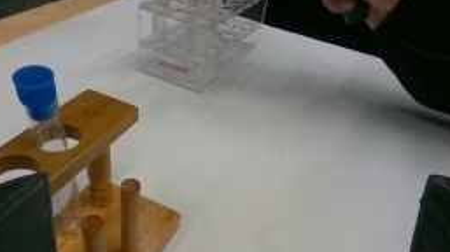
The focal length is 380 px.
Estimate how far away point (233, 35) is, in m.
0.446
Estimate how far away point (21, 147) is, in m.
0.175
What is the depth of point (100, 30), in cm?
48.6
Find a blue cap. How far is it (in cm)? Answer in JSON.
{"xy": [34, 83], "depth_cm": 15.4}
